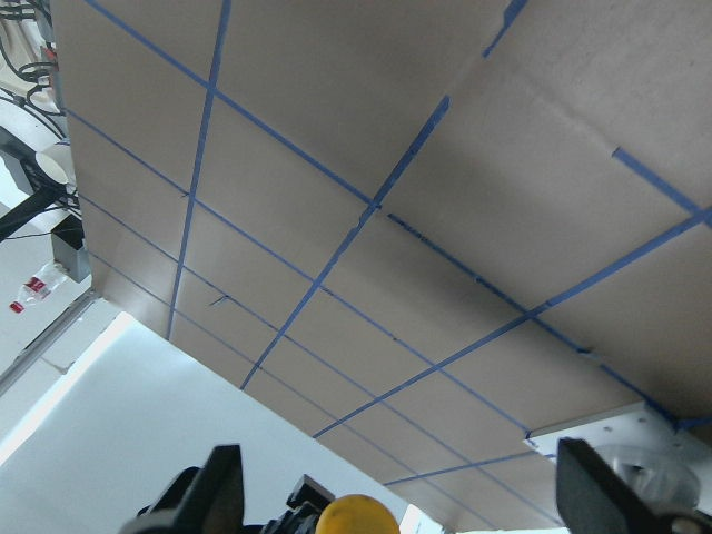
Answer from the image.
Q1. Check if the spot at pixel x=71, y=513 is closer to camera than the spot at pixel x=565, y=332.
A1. No.

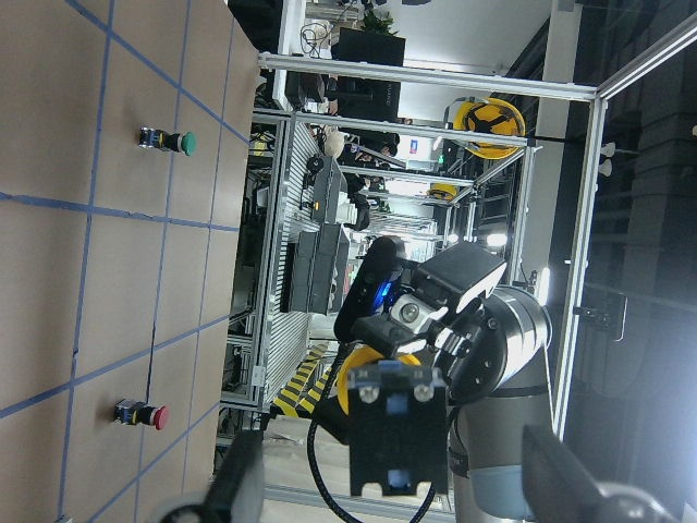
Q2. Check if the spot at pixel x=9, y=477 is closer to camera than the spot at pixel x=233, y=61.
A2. Yes.

